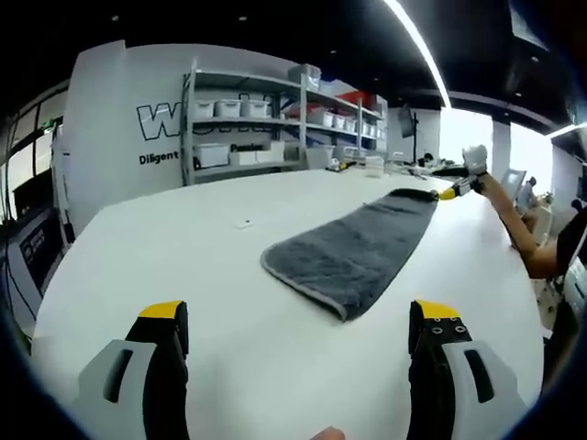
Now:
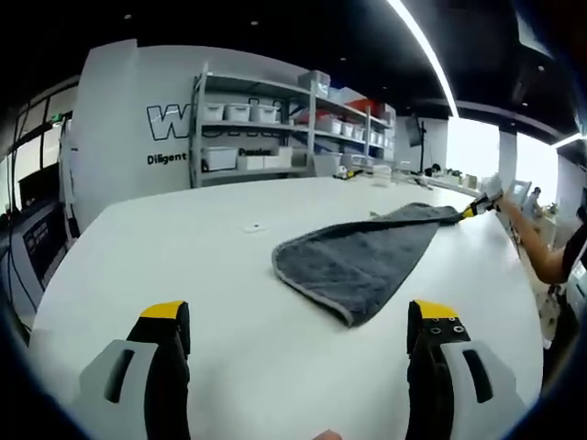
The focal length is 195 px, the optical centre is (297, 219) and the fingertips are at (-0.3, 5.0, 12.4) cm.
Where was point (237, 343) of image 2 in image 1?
[231, 341]
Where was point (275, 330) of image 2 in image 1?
[268, 327]
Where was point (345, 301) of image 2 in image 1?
[338, 294]
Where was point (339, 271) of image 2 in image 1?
[332, 264]
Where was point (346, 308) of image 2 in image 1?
[338, 302]
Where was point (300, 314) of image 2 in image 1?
[294, 311]
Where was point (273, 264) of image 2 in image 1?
[265, 260]
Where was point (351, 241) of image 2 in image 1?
[344, 233]
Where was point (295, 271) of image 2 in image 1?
[287, 266]
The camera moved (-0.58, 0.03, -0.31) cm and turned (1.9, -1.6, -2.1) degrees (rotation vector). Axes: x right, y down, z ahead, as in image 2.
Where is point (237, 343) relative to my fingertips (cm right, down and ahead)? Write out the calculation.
Match in image 1: (231, 341)
Lens distortion: too large to triangulate
Estimated depth ≈ 14.5 cm
Right of the camera ≈ -5.5 cm
Down from the camera ≈ 11.3 cm
From the fingertips = (right, down, depth) − fingertips = (-5.5, 11.3, 14.5) − (-0.3, 5.0, 12.4) = (-5.2, 6.3, 2.1) cm
If I closed now, would that point be between the fingertips? no
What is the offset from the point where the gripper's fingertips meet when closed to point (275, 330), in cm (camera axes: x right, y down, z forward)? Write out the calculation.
Match in image 1: (268, 327)
Lens distortion: too large to triangulate
Estimated depth ≈ 16.5 cm
Right of the camera ≈ -2.1 cm
Down from the camera ≈ 10.7 cm
From the fingertips = (right, down, depth) − fingertips = (-2.1, 10.7, 16.5) − (-0.3, 5.0, 12.4) = (-1.8, 5.7, 4.1) cm
If I closed now, would that point be between the fingertips? no
